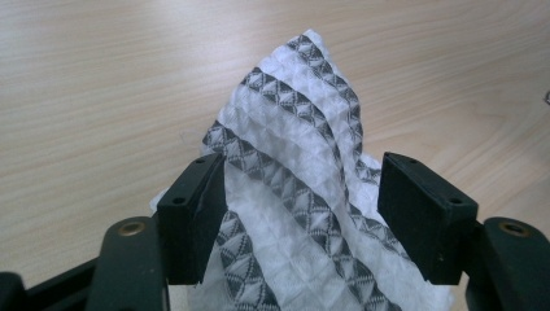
Estimate depth: the point at (59,258). Tell me briefly.
About 12 cm from the camera.
What's the range from the camera to the point at (519,56)? Tell me briefly.
The camera is 29 cm from the point at (519,56).
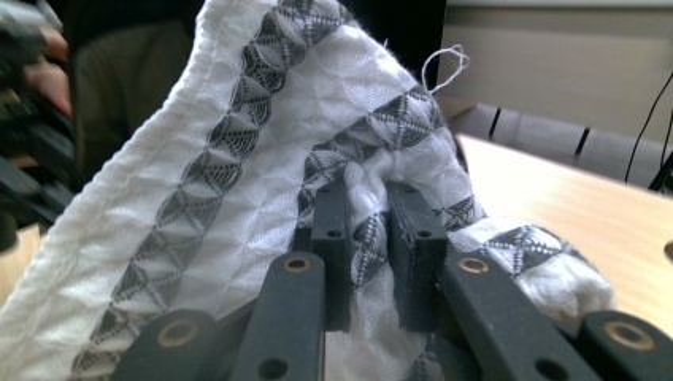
Estimate depth: the point at (457,299). Tell me briefly.
About 6 cm from the camera.
What's the range from the camera to the point at (572,107)? Tell me briefly.
The camera is 140 cm from the point at (572,107).
